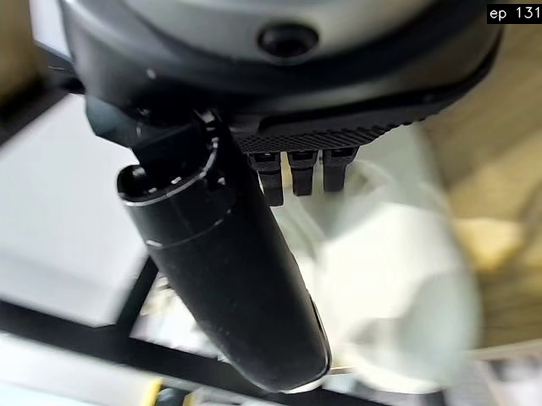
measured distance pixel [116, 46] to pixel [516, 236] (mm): 163
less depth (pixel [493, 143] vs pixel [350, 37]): pixel [350, 37]
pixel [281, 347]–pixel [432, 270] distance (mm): 104
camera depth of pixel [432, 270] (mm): 138
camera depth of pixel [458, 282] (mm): 130
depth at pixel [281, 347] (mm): 78
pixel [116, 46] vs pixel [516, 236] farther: pixel [516, 236]
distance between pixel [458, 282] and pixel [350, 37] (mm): 137
